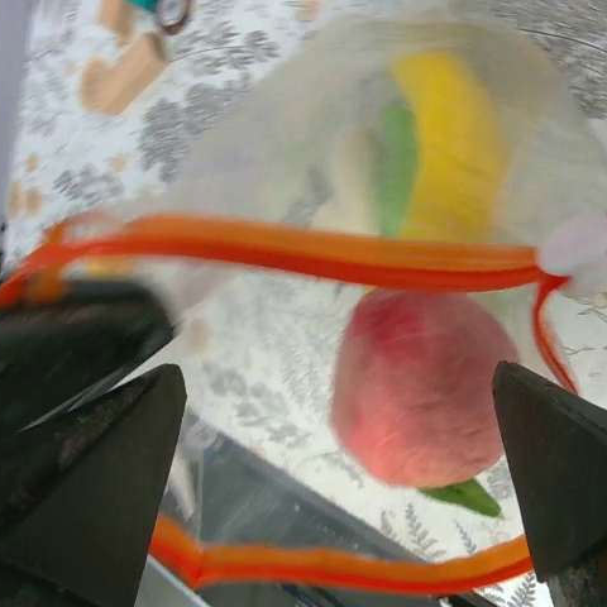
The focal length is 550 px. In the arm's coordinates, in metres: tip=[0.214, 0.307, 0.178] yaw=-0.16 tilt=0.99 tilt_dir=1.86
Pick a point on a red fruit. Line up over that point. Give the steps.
Red fruit: at (426, 344)
Spot straight below the gripper: (390, 365)
Offset right in the picture ~ 0.010 m
Offset up in the picture ~ 0.007 m
Picture right, in the arm's axes = (cos(yaw), sin(yaw)) = (cos(-0.16), sin(-0.16)) = (0.987, -0.159)
Picture up, in the arm's axes = (-sin(yaw), cos(yaw)) = (0.159, 0.987)
Move = offset right * picture right + offset up * picture up = 0.010 * (0.987, -0.159) + 0.007 * (0.159, 0.987) = (0.011, 0.005) m
Target = tip + move = (0.214, 0.307) + (0.011, 0.005) = (0.225, 0.312) m
Length of the move = sqrt(0.011**2 + 0.005**2) = 0.012 m
Lined up before the move (within 0.02 m)? 0.012 < 0.02, so yes
